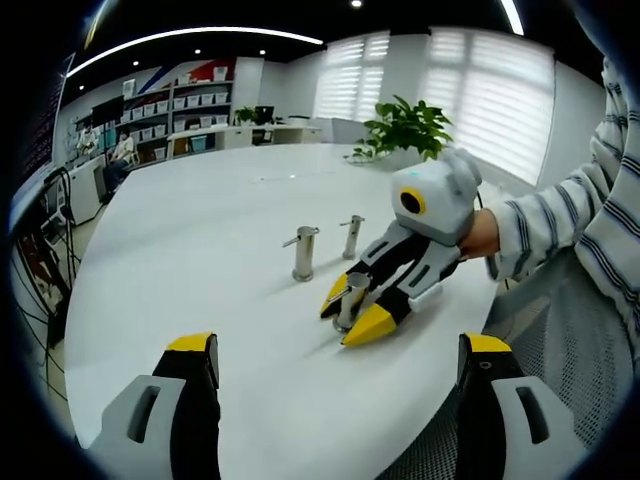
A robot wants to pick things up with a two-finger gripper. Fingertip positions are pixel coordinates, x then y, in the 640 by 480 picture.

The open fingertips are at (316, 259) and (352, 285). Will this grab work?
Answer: No

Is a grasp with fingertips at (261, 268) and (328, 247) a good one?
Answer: Yes

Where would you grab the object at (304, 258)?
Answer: [[278, 254], [324, 247]]

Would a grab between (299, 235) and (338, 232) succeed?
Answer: No

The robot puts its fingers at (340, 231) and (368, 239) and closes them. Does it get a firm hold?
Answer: Yes

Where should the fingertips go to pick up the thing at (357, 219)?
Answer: [[343, 231], [363, 244]]

